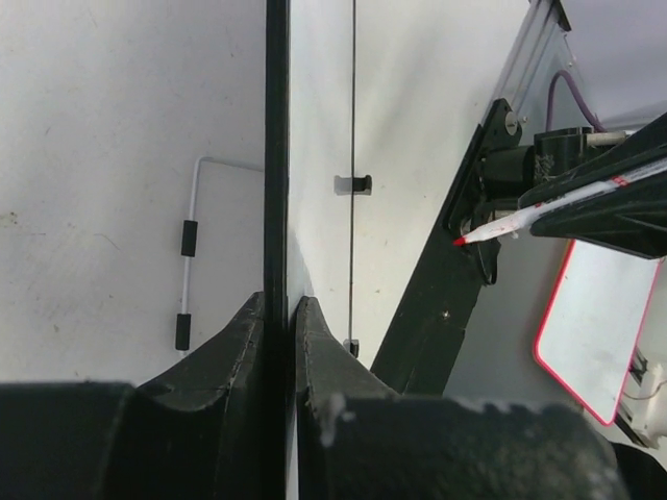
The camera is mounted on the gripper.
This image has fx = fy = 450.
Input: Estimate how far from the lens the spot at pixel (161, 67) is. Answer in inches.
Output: 12.0in
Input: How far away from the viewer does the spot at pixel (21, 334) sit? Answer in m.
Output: 0.258m
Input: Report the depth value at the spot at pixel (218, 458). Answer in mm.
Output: 61mm
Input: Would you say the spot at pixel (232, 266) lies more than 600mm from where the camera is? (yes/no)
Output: no
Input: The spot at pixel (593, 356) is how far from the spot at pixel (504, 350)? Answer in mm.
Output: 260mm
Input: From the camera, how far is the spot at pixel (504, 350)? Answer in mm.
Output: 647mm
